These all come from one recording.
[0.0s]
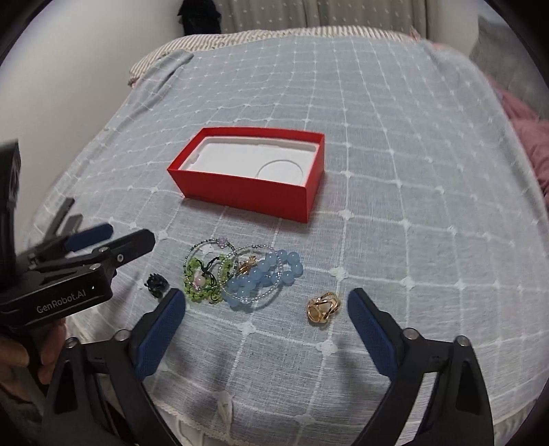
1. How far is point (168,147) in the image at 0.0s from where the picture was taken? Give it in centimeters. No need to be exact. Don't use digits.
thirty-three centimetres
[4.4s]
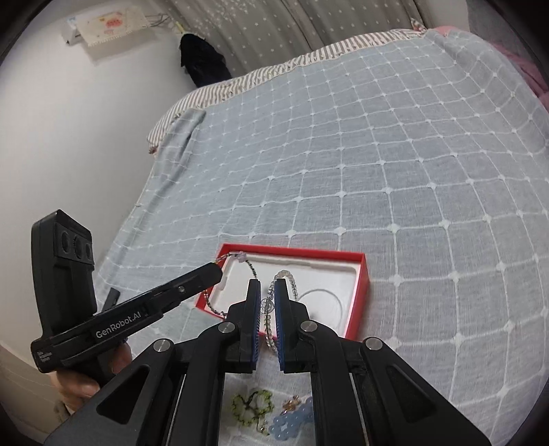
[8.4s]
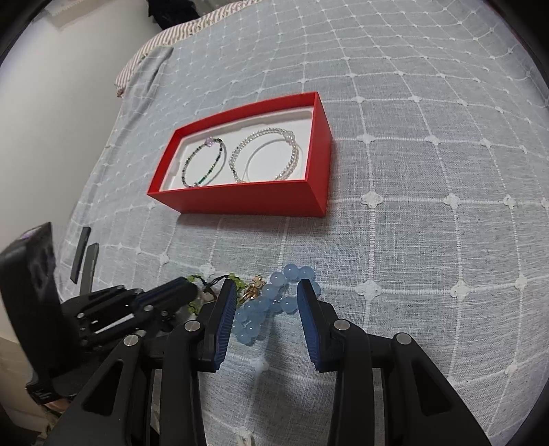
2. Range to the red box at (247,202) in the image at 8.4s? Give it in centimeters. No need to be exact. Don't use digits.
fifteen centimetres
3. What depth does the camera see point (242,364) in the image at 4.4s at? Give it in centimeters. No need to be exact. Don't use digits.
seven centimetres
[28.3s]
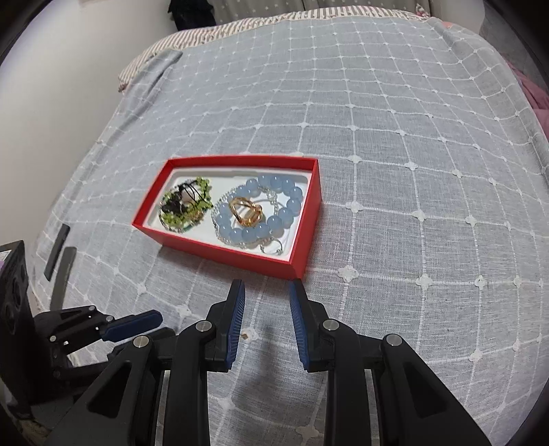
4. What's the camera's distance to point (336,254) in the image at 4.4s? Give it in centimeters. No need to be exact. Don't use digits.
seventeen centimetres
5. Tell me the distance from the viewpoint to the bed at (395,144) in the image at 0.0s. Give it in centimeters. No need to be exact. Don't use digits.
twenty-four centimetres
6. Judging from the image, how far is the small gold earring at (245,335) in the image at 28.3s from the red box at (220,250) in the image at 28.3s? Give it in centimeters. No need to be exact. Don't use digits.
seven centimetres
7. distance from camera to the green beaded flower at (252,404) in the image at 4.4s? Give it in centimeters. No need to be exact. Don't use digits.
sixteen centimetres
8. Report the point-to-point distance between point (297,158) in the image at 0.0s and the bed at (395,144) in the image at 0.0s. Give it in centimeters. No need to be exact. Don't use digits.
seventeen centimetres
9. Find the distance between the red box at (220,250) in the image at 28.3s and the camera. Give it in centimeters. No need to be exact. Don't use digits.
thirteen centimetres
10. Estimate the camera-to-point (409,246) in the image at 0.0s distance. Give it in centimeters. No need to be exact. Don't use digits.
seventeen centimetres
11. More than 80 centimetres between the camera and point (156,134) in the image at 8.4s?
no
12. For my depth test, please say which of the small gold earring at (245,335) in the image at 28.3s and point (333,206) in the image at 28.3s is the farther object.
point (333,206) in the image at 28.3s
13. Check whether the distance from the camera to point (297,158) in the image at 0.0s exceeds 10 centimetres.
yes
